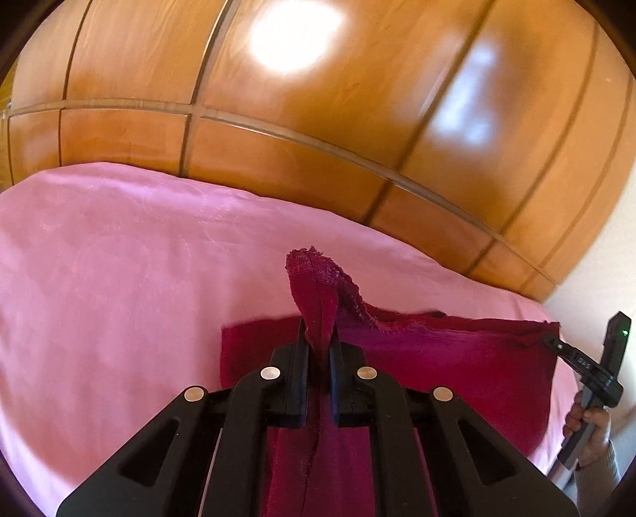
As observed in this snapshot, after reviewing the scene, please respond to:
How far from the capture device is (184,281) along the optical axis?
24.6 centimetres

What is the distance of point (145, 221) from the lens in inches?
10.88

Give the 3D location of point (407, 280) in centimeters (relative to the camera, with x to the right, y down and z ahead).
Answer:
(16.3, 3.0, 42.8)

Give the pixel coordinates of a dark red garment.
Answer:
(449, 358)

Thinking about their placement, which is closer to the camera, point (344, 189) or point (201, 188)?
point (201, 188)

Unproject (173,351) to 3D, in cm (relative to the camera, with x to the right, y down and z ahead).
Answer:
(-13.7, 8.2, 19.0)

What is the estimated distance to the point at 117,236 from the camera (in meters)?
0.24

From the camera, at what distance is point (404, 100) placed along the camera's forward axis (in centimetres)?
34.5

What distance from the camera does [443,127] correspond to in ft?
1.23

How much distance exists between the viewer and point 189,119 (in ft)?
1.13

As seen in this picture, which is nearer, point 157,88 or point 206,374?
point 206,374

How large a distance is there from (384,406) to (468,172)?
1.785 feet

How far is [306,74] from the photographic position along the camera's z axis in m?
0.32

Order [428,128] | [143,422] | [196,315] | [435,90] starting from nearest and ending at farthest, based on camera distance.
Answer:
[143,422] < [196,315] < [435,90] < [428,128]

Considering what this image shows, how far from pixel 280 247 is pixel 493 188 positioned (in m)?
0.51

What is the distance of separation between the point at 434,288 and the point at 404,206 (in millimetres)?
187

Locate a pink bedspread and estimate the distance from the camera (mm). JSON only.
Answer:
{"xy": [119, 278], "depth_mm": 207}

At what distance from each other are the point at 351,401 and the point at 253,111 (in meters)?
0.44

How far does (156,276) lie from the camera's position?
0.23m
